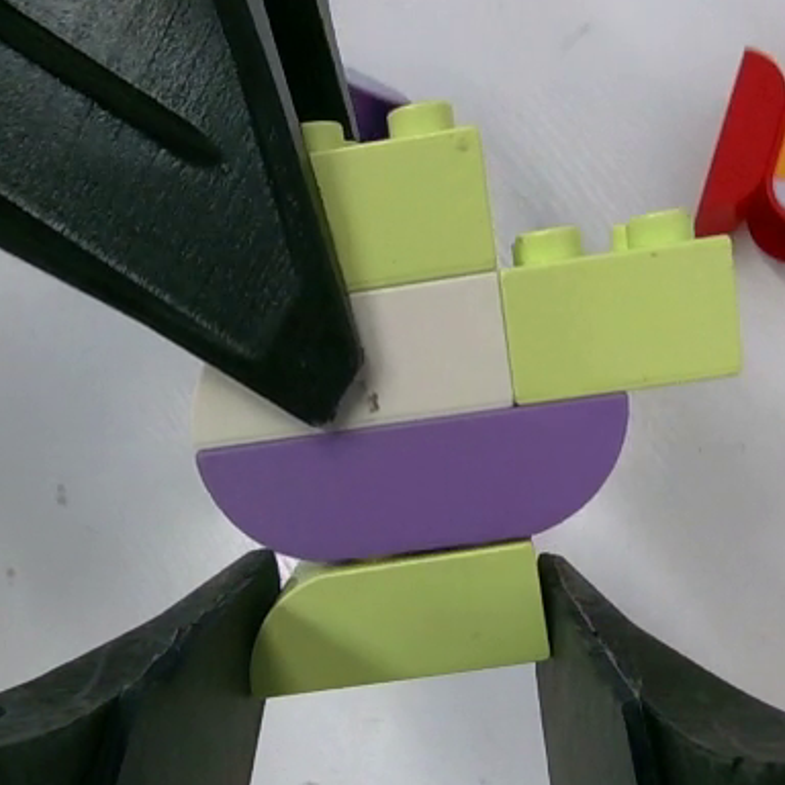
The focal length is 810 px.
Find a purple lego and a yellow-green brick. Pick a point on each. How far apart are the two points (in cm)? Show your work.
Purple lego: pixel (460, 481), depth ≈ 11.5 cm
Yellow-green brick: pixel (642, 313), depth ≈ 10.8 cm
Offset across the image ≈ 3.3 cm
Depth offset = 11.5 - 10.8 = 0.7 cm
Distance = sqrt(offset across the image^2 + depth offset^2) = sqrt(3.3^2 + 0.7^2) = 3.4 cm
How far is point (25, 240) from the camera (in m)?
0.10
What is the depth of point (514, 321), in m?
0.11
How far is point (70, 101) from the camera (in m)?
0.10
